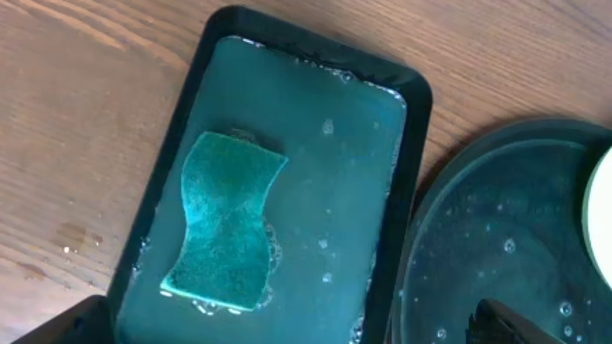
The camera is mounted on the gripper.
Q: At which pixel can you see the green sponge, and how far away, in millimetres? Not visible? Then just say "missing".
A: (226, 221), 318 millimeters
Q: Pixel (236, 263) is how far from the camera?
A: Approximately 313 millimeters.
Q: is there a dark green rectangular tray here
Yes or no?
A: Yes.
